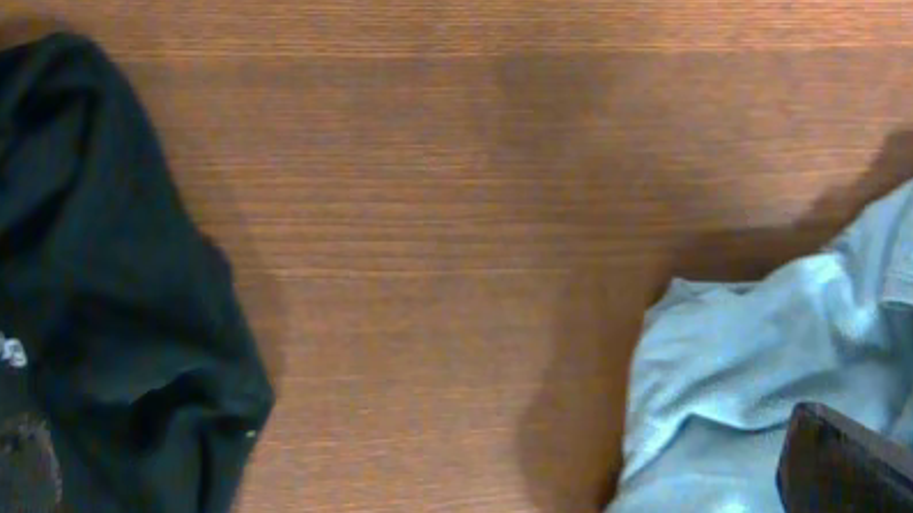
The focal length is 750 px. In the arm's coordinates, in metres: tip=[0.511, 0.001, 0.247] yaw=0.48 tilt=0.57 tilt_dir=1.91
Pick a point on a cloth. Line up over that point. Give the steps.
Cloth: pixel (900, 330)
Going straight down, the gripper lands at: (372, 311)
Offset right in the picture ≈ 0.234 m
Offset up in the picture ≈ -0.006 m
Picture right, in the arm's axes = (cos(yaw), sin(yaw)) = (cos(0.48), sin(0.48)) = (0.887, 0.462)
Picture up, in the arm's axes = (-sin(yaw), cos(yaw)) = (-0.462, 0.887)
Move = offset right * picture right + offset up * picture up = 0.234 * (0.887, 0.462) + (-0.006) * (-0.462, 0.887) = (0.210, 0.103) m
New position = tip + move = (0.511, 0.001) + (0.210, 0.103) = (0.721, 0.104) m
Distance to move = sqrt(0.210^2 + 0.103^2) = 0.234 m
Lined up to begin with (within 0.02 m)? 0.234 >= 0.02, so no
